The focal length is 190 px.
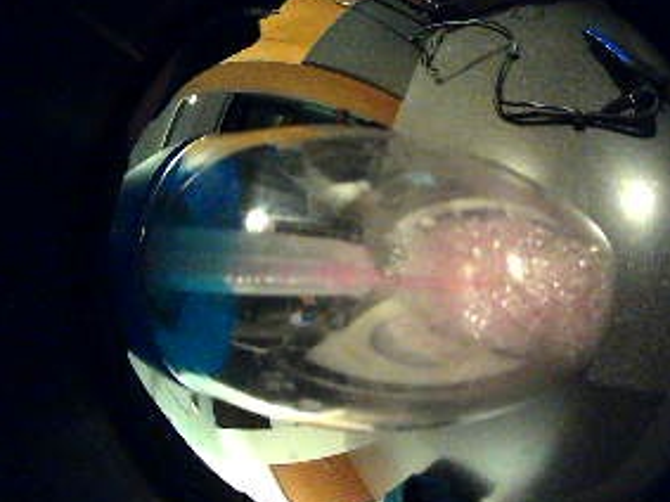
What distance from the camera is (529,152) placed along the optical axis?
0.271ft

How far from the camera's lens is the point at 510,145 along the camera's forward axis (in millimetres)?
99

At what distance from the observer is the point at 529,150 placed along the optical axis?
0.270ft

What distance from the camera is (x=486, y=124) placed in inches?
4.76
